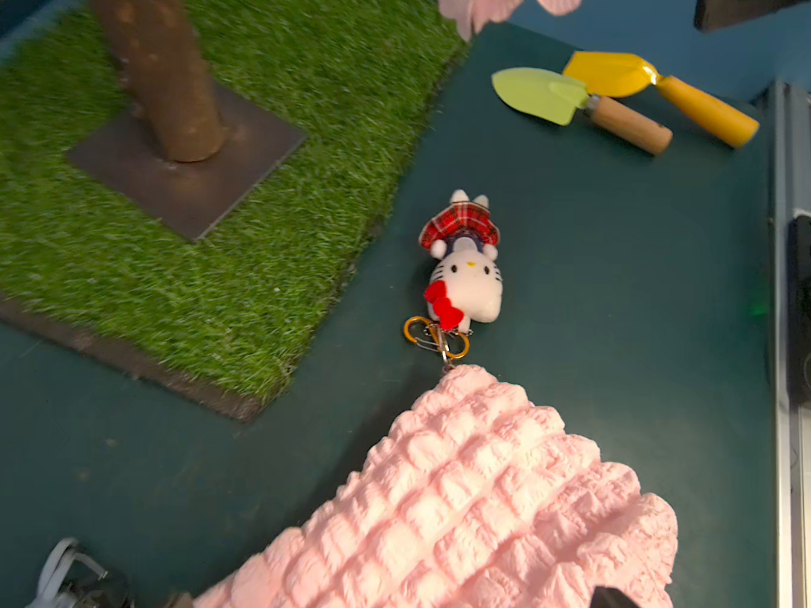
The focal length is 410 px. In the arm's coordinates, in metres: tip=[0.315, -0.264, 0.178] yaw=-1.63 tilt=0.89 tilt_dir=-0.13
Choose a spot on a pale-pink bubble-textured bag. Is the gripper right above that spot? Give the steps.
Pale-pink bubble-textured bag: at (448, 538)
Where the gripper would land: (372, 569)
Offset right in the image ≈ 0.038 m
Offset up in the image ≈ 0.012 m
Image right, in the arm's axes = (cos(yaw), sin(yaw)) = (cos(-1.63), sin(-1.63)) = (-0.059, -0.998)
Image up, in the arm's axes = (-sin(yaw), cos(yaw)) = (0.998, -0.059)
Move = offset right × image right + offset up × image up = 0.038 × (-0.059, -0.998) + 0.012 × (0.998, -0.059) = (0.010, -0.039) m
Goal = tip + move = (0.315, -0.264) + (0.010, -0.039) = (0.325, -0.303) m
Distance to move = √(0.010² + (-0.039)²) = 0.040 m
Lined up (within 0.02 m)? 0.040 ≥ 0.02, so no
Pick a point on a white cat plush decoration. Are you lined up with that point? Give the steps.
White cat plush decoration: at (465, 276)
Where the gripper would land: (372, 569)
Offset right in the image ≈ 0.066 m
Offset up in the image ≈ 0.180 m
Image right, in the arm's axes = (cos(yaw), sin(yaw)) = (cos(-1.63), sin(-1.63)) = (-0.059, -0.998)
Image up, in the arm's axes = (-sin(yaw), cos(yaw)) = (0.998, -0.059)
Move = offset right × image right + offset up × image up = 0.066 × (-0.059, -0.998) + 0.180 × (0.998, -0.059) = (0.176, -0.076) m
Goal = tip + move = (0.315, -0.264) + (0.176, -0.076) = (0.491, -0.340) m
Distance to move = √(0.176² + (-0.076)²) = 0.192 m
Lined up (within 0.02 m)? 0.192 ≥ 0.02, so no
